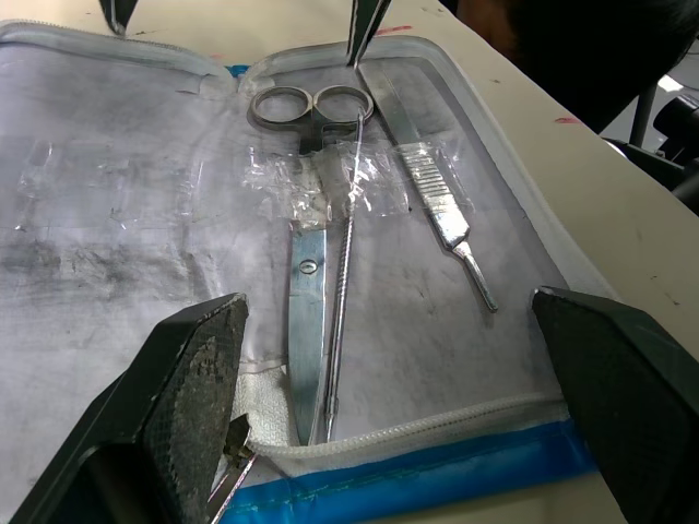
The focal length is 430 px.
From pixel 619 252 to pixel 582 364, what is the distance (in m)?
0.05

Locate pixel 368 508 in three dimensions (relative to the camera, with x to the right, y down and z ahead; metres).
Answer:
(0.003, 0.045, 0.078)

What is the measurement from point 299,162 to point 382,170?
2.5 cm

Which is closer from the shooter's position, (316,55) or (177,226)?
(177,226)

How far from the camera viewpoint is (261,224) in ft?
0.38

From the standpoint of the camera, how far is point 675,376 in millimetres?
60

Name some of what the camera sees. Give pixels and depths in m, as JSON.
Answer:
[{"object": "probe", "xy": [342, 290], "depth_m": 0.102}, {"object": "scalpel handle", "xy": [436, 197], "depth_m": 0.123}]

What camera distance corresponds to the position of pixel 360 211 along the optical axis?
0.390 ft

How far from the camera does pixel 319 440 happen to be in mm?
82

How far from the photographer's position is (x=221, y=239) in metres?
0.11

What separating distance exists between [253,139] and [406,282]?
0.07 m

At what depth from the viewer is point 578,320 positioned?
82 mm

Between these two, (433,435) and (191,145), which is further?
(191,145)

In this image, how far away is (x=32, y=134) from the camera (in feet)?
0.43

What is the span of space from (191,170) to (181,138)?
1.7 centimetres

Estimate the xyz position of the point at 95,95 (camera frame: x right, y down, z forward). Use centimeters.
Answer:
(-8.7, -5.6, 14.5)

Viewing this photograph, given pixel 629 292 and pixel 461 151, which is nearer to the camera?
pixel 629 292

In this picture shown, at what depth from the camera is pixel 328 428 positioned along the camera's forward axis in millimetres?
83
